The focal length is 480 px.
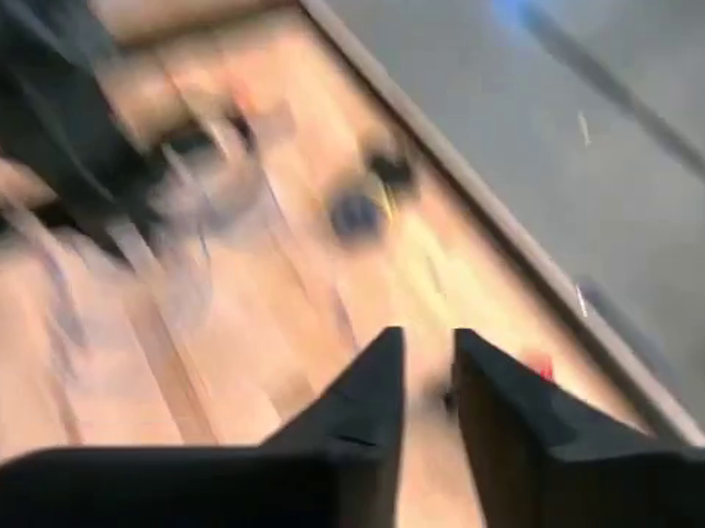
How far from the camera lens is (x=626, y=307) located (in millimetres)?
1428

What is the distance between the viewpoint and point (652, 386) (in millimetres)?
486

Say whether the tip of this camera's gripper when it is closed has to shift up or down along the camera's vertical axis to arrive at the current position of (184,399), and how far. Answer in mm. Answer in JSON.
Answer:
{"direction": "down", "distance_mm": 115}

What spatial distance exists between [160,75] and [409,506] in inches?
25.57

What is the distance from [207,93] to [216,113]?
42 mm

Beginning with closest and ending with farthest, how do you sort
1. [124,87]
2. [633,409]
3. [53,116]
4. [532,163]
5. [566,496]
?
[566,496], [53,116], [633,409], [124,87], [532,163]

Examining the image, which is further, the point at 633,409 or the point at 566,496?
the point at 633,409

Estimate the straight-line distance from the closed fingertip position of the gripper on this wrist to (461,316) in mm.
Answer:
439

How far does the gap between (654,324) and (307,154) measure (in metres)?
1.293

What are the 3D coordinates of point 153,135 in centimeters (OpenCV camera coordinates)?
(-15.4, -10.0, 38.1)

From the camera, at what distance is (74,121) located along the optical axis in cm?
26.8

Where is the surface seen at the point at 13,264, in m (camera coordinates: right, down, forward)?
(-0.371, 0.001, 0.545)

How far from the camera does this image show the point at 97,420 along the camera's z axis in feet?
1.534

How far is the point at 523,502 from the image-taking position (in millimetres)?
63

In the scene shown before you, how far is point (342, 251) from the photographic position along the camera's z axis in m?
0.568

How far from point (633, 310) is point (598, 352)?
3.609 ft

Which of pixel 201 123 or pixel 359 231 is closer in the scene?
pixel 201 123

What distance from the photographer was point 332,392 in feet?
0.242

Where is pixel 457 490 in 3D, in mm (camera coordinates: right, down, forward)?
(100, 216, 444)

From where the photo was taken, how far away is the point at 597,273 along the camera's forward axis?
1485mm

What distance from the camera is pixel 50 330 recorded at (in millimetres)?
509

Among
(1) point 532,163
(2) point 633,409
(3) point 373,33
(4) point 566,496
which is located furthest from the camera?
(3) point 373,33

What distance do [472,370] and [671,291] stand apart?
1.708 metres

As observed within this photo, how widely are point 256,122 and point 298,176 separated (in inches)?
4.37

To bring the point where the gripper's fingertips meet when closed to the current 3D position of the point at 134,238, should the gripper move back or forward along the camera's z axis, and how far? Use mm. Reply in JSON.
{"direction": "forward", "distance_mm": 278}

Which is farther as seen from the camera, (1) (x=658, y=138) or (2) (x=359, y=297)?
(1) (x=658, y=138)

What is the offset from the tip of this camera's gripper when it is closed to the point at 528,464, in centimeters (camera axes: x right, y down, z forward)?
(0.5, 0.8, -4.7)
